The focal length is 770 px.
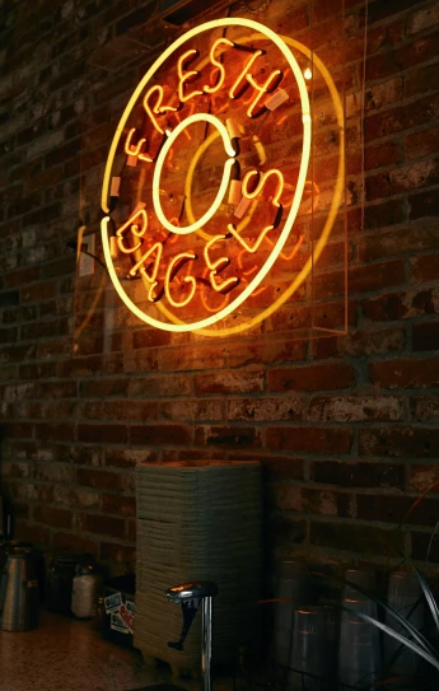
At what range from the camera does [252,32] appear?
80.8 inches

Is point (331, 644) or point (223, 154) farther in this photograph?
point (223, 154)

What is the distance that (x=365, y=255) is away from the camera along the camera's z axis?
181cm

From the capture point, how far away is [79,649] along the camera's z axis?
197 centimetres

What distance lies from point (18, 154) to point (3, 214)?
25cm

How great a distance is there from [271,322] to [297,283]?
14 centimetres

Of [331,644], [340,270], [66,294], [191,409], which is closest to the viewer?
[331,644]

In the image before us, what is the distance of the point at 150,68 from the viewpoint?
2.29 metres

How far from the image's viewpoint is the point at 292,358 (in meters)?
1.94

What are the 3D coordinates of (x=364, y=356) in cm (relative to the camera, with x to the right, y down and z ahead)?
(33, 3, 178)

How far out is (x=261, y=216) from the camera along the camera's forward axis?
1.98 m

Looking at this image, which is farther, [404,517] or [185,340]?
[185,340]

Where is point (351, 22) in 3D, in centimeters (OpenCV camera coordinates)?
(32, -77, 191)

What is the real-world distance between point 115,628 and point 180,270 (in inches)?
39.1

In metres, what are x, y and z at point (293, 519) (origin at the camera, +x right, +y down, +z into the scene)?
(0.18, 0.43, 1.88)

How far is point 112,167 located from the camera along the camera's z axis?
243cm

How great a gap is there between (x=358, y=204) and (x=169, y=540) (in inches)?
35.4

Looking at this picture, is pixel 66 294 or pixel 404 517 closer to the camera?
pixel 404 517

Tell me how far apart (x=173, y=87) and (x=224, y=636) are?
4.96 feet

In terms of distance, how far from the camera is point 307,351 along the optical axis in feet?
6.27

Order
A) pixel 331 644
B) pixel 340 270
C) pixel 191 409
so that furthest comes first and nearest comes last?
pixel 191 409
pixel 340 270
pixel 331 644

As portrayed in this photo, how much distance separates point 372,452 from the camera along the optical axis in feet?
5.72

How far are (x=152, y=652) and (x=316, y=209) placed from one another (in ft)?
3.74
